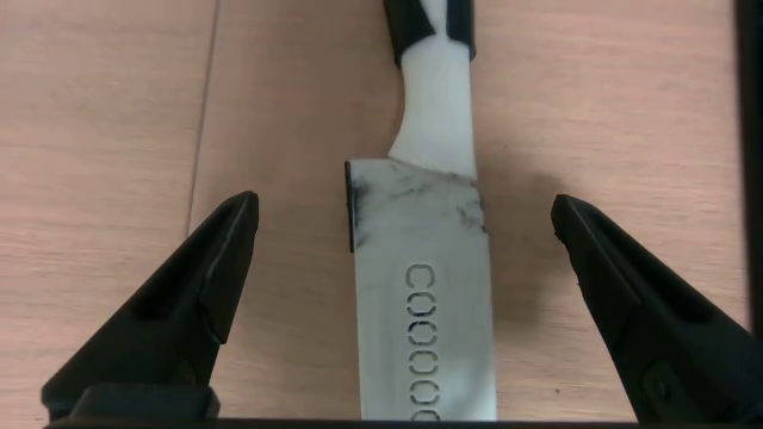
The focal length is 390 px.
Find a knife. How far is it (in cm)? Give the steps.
Position in the image: (414, 203)
Endpoints: (349, 216), (481, 207)
Size in pixels = √((481 − 349)² + (216 − 207)²) = 132 px
Real size ≈ 4.4 cm
Depth = focal length × real size / size in pixels = 390 × 4.4 / 132 = 13.0 cm
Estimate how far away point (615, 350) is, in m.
0.093
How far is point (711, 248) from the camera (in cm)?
14.2
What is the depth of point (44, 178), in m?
0.140
